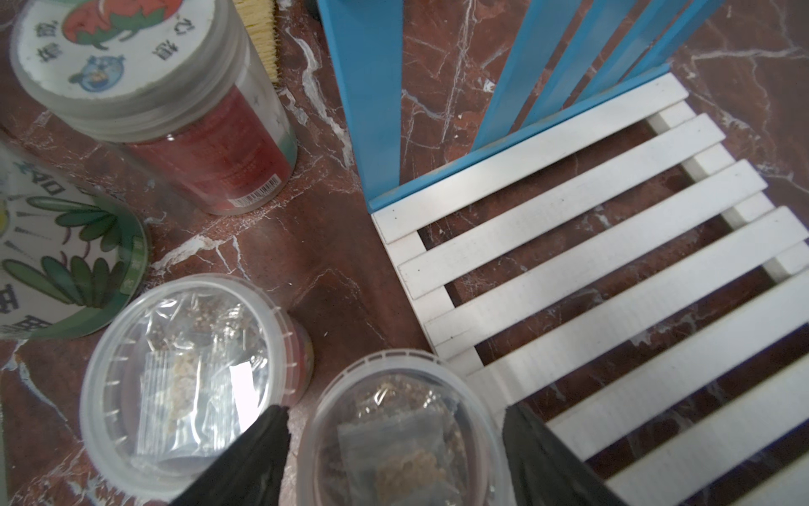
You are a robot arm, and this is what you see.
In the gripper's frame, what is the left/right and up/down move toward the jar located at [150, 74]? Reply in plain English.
To center the jar located at [150, 74] on the tool axis, the gripper moves 0.091m to the left and 0.096m up.
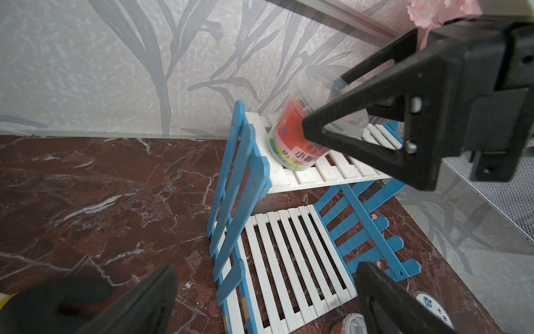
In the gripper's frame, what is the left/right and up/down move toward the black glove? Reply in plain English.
To center the black glove on the tool axis, the gripper moves 0.276m to the left and 0.176m down.
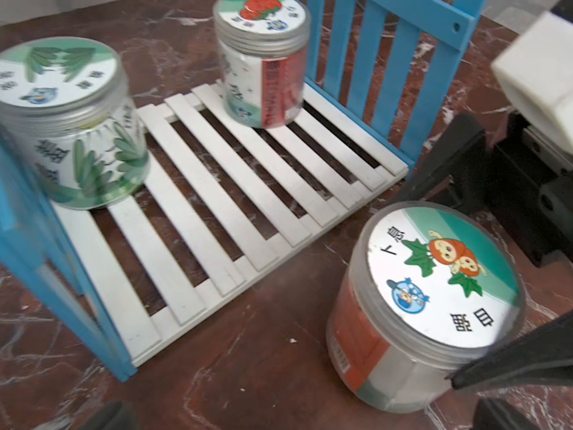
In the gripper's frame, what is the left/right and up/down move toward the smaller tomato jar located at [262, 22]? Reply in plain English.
To center the smaller tomato jar located at [262, 22] on the tool axis, the gripper moves 0.034m to the left and 0.092m up.
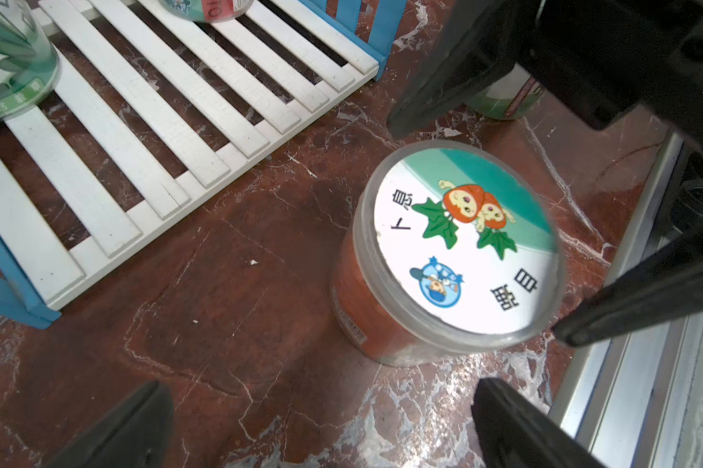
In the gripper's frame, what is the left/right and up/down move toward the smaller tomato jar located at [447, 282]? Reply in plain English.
To center the smaller tomato jar located at [447, 282] on the tool axis, the gripper moves 0.045m to the right and 0.018m up.
